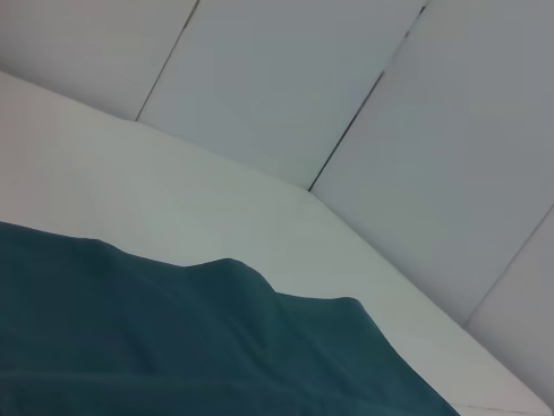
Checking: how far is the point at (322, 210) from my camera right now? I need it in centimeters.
119 cm
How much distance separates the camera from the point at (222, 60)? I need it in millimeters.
1043 mm
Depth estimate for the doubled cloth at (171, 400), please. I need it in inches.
16 in
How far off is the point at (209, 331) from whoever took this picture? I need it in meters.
0.53 m
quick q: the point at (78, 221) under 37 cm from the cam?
No
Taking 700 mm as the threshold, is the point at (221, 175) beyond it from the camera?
Yes
